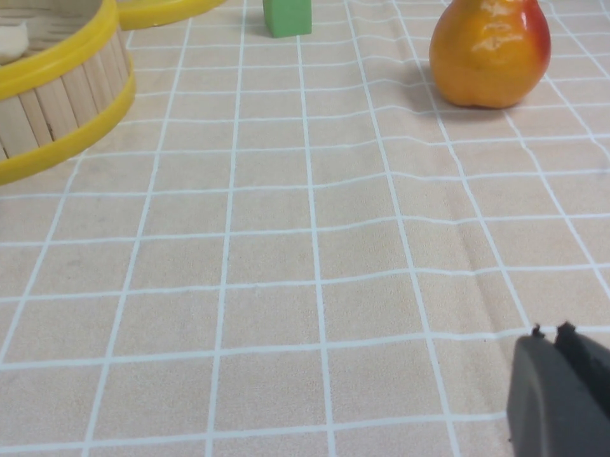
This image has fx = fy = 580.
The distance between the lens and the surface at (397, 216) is 32.6 cm.
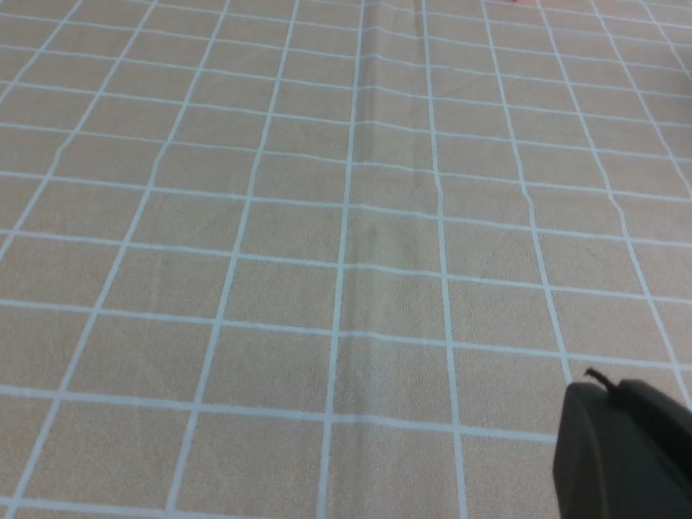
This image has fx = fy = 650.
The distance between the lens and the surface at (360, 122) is 39.0 cm.
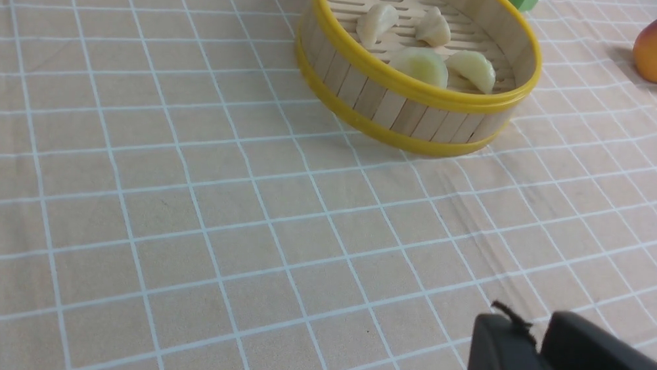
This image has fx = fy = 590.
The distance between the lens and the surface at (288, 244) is 42.9 cm.
